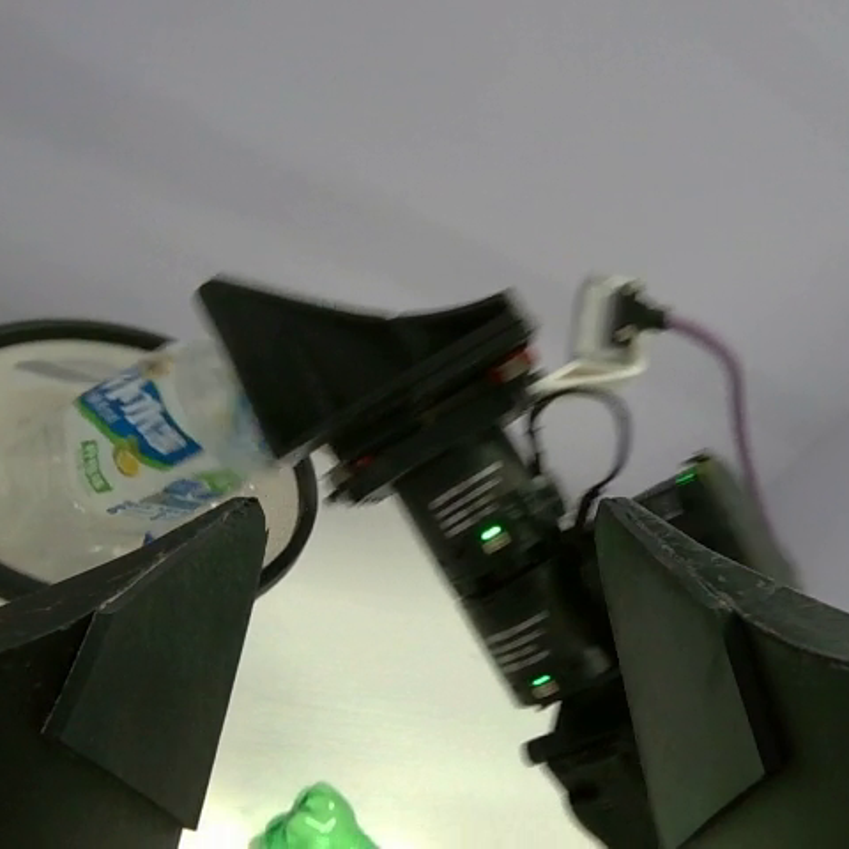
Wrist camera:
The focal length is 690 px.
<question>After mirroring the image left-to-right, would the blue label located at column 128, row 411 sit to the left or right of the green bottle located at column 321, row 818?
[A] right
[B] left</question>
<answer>A</answer>
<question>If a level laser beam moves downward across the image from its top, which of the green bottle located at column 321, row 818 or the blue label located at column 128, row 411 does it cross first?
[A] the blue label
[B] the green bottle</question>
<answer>A</answer>
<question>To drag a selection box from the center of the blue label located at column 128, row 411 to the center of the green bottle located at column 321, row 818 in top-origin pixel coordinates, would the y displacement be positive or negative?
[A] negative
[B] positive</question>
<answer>B</answer>
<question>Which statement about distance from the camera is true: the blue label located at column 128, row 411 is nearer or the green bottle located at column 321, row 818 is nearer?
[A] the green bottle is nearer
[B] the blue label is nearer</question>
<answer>B</answer>
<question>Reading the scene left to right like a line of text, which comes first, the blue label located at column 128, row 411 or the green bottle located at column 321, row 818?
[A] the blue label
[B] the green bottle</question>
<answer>A</answer>
